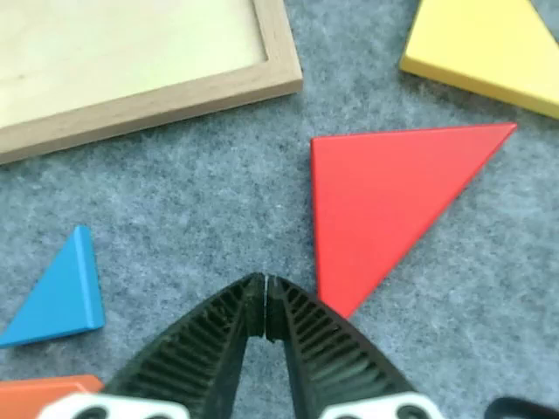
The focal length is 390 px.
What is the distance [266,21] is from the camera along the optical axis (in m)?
0.14

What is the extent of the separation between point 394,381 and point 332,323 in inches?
0.83

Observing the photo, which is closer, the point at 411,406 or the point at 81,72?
the point at 411,406

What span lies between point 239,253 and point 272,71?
2.48 inches

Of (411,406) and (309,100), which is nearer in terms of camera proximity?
(411,406)

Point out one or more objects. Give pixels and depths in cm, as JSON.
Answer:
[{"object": "tray", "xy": [175, 99], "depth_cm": 13.3}, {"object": "red triangle", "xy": [384, 202], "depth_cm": 12.5}]

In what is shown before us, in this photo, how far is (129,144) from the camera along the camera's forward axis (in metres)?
0.14

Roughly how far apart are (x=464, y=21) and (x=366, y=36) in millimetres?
33

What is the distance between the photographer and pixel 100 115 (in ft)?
0.43

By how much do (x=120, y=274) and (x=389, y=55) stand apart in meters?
0.12

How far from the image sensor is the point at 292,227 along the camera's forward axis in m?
0.14

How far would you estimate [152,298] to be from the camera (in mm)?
133

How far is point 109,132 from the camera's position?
13.6 centimetres

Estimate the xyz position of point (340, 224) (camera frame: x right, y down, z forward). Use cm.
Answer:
(1.6, 0.5, 12.5)

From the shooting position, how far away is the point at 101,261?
13.6 cm

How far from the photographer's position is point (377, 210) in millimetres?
125

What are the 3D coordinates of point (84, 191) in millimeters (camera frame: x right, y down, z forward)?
(-72, -6, 139)

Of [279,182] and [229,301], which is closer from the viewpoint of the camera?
[229,301]
